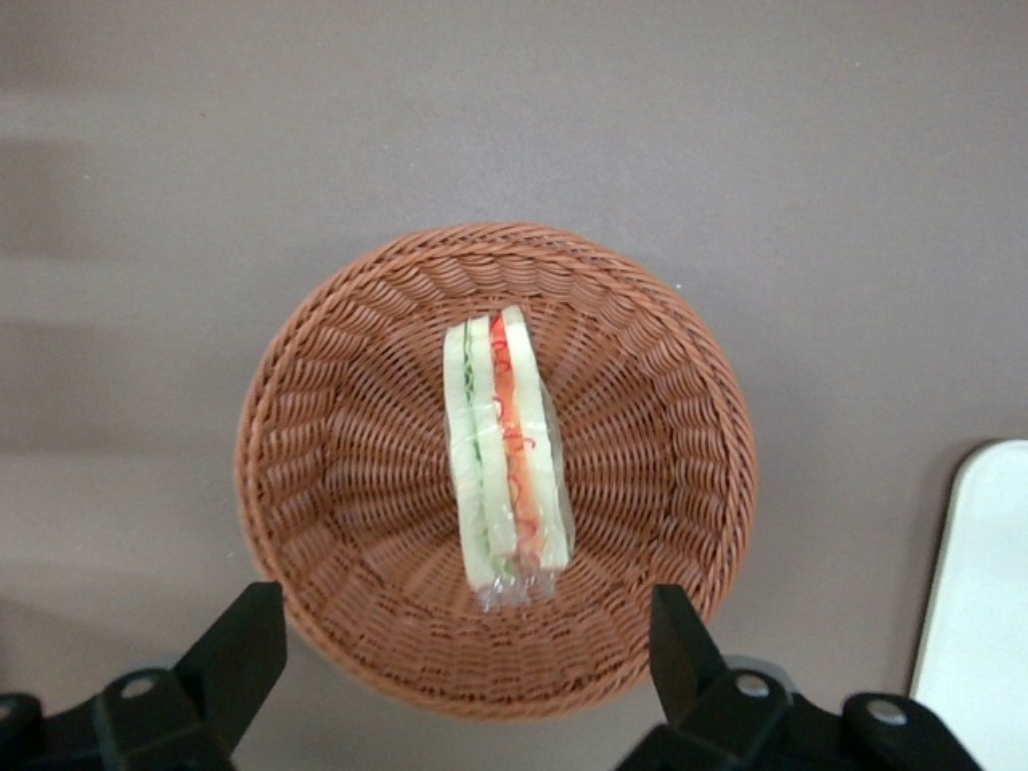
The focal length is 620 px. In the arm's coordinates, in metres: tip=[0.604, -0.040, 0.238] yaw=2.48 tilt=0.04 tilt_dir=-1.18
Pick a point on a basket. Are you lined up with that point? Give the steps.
Basket: at (341, 456)
Where the gripper would land: (500, 463)
Offset right in the image ≈ -0.106 m
Offset up in the image ≈ -0.020 m
Image right, in the arm's axes = (cos(yaw), sin(yaw)) = (cos(2.48), sin(2.48)) = (-0.789, 0.614)
Image up, in the arm's axes = (-sin(yaw), cos(yaw)) = (-0.614, -0.789)
Move = offset right × image right + offset up × image up = -0.106 × (-0.789, 0.614) + (-0.020) × (-0.614, -0.789) = (0.096, -0.049) m
Goal = tip + move = (0.604, -0.040) + (0.096, -0.049) = (0.700, -0.089) m
Distance to move = √(0.096² + (-0.049)²) = 0.108 m
Lined up (within 0.02 m)? 0.108 ≥ 0.02, so no
